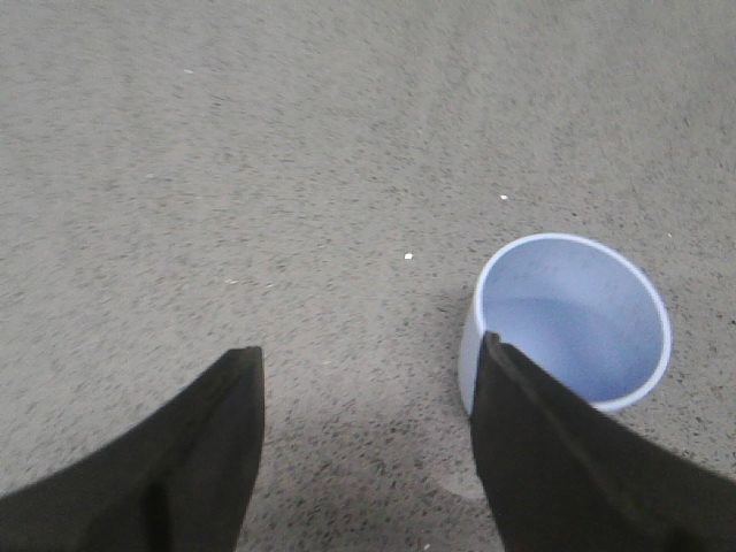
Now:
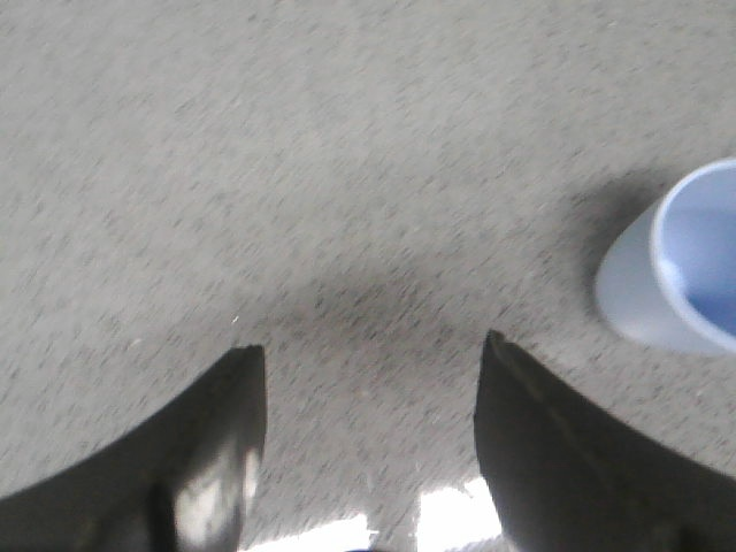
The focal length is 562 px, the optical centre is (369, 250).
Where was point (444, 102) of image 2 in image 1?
[587, 163]
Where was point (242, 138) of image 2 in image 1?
[416, 154]
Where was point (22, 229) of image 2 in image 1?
[223, 179]
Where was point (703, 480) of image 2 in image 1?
on the gripper
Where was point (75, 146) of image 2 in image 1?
[280, 132]
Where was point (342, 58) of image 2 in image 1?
[505, 117]
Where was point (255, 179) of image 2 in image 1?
[423, 184]
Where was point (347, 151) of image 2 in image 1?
[503, 180]
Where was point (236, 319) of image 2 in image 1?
[390, 282]
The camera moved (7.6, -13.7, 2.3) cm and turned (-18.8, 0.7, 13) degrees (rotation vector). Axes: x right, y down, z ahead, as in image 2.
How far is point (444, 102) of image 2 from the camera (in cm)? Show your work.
Same point in image 1: (587, 163)
Lens distortion: small
With the camera's turn undone = (587, 163) rotated by (18.8, -0.7, -13) degrees = (556, -97)
Parallax in y = -97 - 102 = -199 px
Pixels from centre = -97 - 250 = -347 px
Depth = (focal length · move down - pixels from centre · move ahead) / parallax = (562 · (-13.7) - (-347) · 2.3) / (-199) = (-7699.4 - (-798.1)) / (-199) = -6901.3 / (-199) = 34.7 cm
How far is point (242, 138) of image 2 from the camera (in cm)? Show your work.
Same point in image 1: (416, 154)
Lens distortion: small
With the camera's turn undone = (416, 154) rotated by (18.8, -0.7, -13) degrees = (366, -62)
Parallax in y = -62 - 138 = -200 px
Pixels from centre = -62 - 250 = -312 px
Depth = (focal length · move down - pixels from centre · move ahead) / parallax = (562 · (-13.7) - (-312) · 2.3) / (-200) = (-7699.4 - (-717.6)) / (-200) = -6981.8 / (-200) = 34.9 cm
